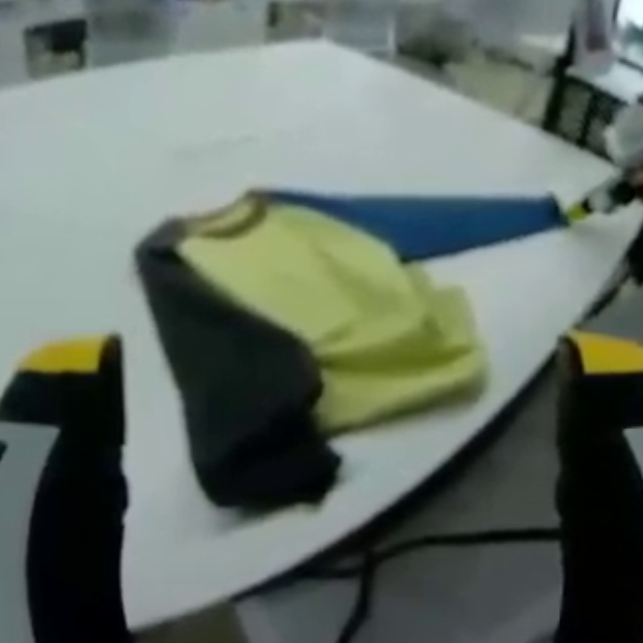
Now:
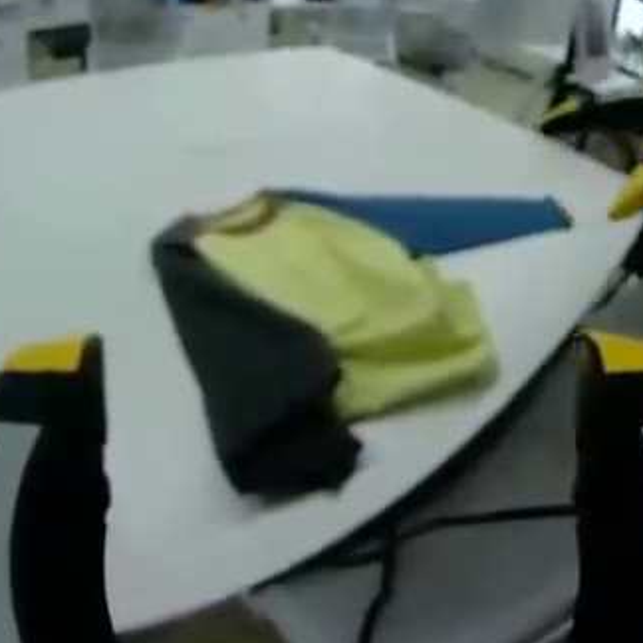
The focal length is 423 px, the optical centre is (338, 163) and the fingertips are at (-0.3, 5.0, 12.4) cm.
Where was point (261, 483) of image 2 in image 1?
[239, 497]
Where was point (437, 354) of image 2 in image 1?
[424, 364]
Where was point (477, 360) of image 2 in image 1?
[466, 370]
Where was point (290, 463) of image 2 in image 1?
[272, 476]
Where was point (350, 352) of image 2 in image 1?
[333, 362]
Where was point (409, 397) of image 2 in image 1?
[393, 410]
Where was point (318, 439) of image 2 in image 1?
[299, 453]
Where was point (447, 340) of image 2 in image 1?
[435, 350]
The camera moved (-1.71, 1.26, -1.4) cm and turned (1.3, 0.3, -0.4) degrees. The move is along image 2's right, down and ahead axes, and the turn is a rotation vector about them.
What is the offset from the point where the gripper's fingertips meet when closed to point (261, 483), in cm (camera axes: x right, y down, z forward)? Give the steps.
Match in image 1: (239, 497)
Lens distortion: too large to triangulate
Depth by eye ≈ 21.4 cm
Right of the camera ≈ -5.0 cm
Down from the camera ≈ 20.9 cm
From the fingertips = (right, down, depth) − fingertips = (-5.0, 20.9, 21.4) − (-0.3, 5.0, 12.4) = (-4.7, 15.9, 9.0) cm
If I closed now, would that point be between the fingertips? no
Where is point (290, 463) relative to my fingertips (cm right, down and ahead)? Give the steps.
Match in image 1: (272, 476)
Lens distortion: too large to triangulate
Depth by eye ≈ 23.0 cm
Right of the camera ≈ -3.2 cm
Down from the camera ≈ 20.1 cm
From the fingertips = (right, down, depth) − fingertips = (-3.2, 20.1, 23.0) − (-0.3, 5.0, 12.4) = (-2.9, 15.1, 10.6) cm
If I closed now, would that point be between the fingertips? no
